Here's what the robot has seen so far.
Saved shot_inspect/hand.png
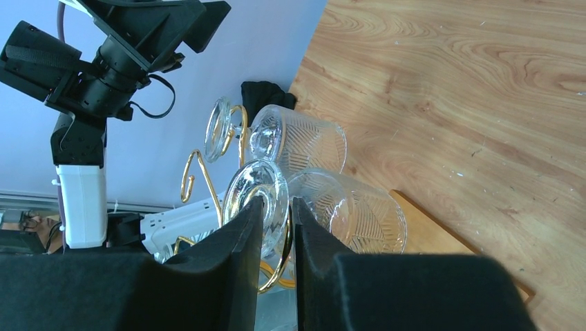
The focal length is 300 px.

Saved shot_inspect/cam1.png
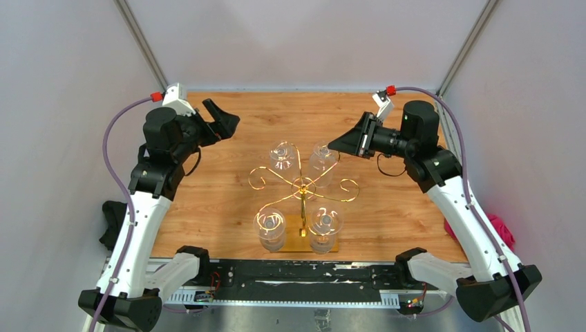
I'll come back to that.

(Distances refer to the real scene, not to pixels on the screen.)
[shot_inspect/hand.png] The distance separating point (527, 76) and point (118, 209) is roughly 37.0 in.
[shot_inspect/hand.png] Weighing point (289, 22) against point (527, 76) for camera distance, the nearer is point (527, 76).
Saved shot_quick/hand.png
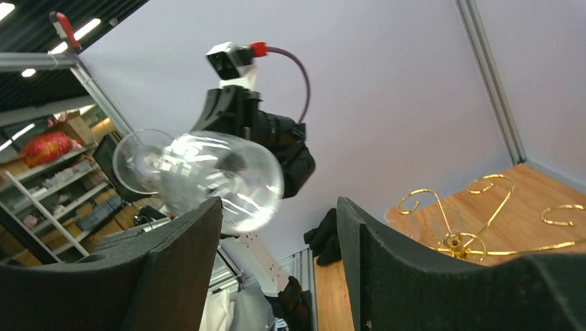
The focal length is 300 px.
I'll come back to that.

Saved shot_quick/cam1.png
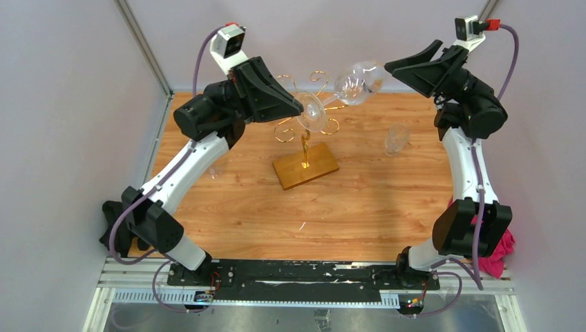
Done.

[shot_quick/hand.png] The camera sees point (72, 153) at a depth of 159.3 in.
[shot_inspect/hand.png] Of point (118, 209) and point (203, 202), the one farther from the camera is point (118, 209).
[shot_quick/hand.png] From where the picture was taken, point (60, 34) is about 33.2 in away.
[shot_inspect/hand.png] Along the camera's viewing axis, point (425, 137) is 18.1 in out.
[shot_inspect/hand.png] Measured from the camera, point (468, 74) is 16.6 in away.
